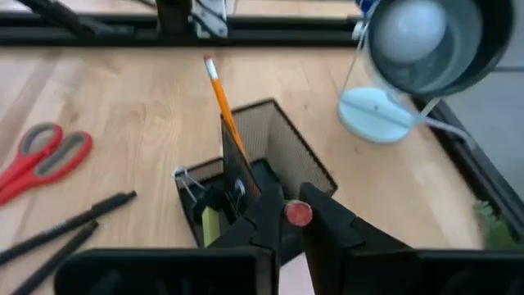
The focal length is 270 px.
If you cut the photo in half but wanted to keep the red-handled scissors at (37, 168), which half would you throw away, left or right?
Right
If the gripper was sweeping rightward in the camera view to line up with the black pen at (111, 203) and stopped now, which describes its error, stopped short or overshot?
Overshot
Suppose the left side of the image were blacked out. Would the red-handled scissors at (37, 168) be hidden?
Yes
